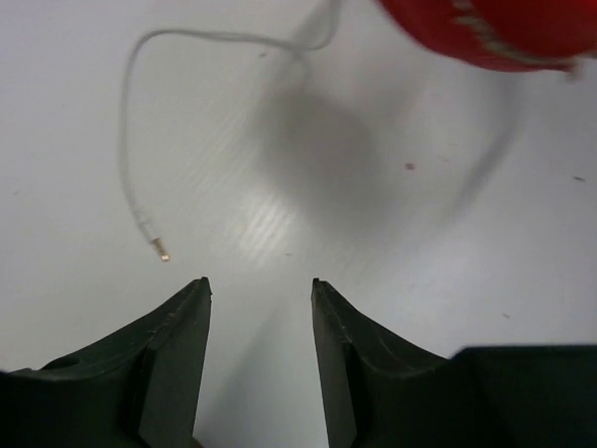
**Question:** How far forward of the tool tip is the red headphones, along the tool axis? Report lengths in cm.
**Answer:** 2.9 centimeters

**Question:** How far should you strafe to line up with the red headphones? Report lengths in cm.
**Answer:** right by 6.7 centimeters

